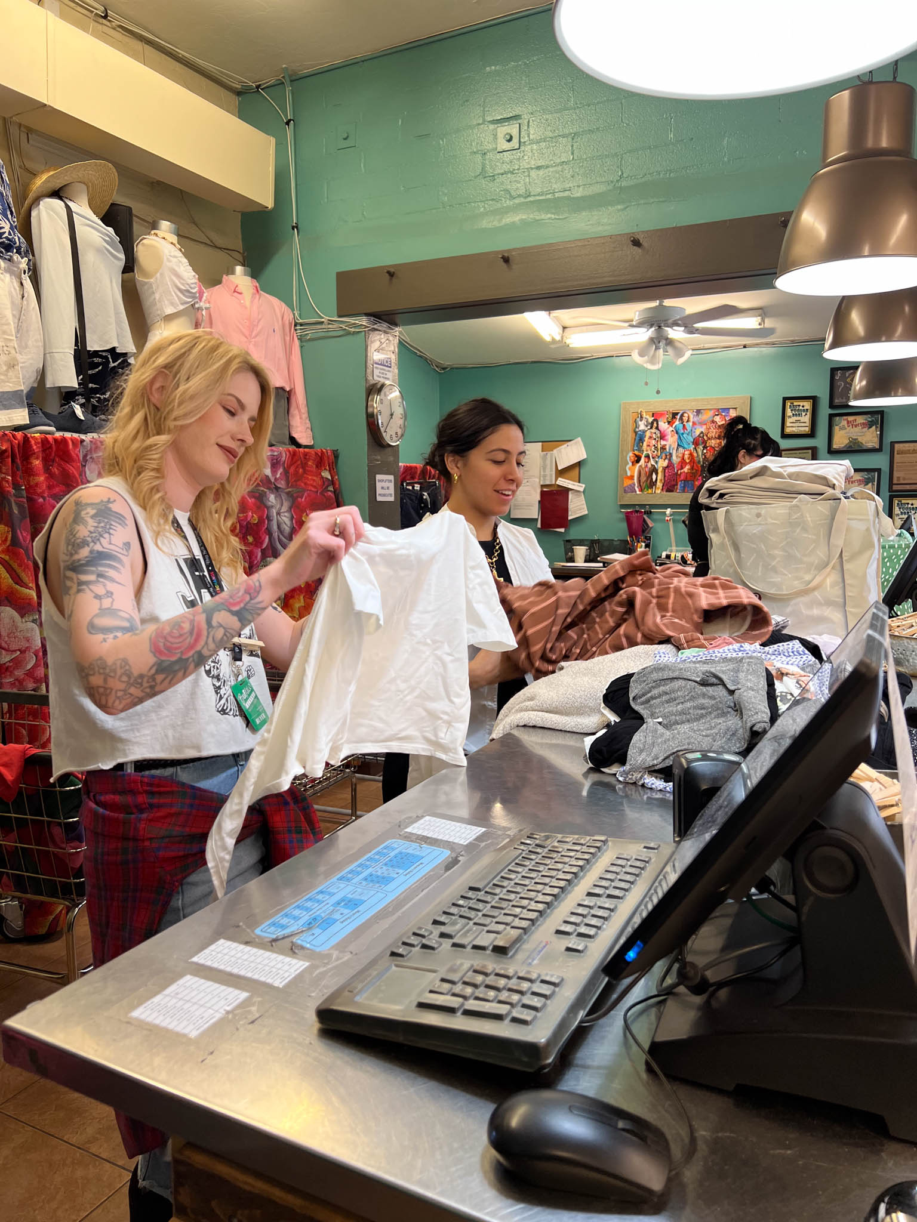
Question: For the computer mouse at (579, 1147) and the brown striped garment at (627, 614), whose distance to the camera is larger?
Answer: The brown striped garment.

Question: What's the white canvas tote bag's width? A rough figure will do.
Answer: ~39 cm.

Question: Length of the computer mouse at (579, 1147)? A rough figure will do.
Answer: ~12 cm.

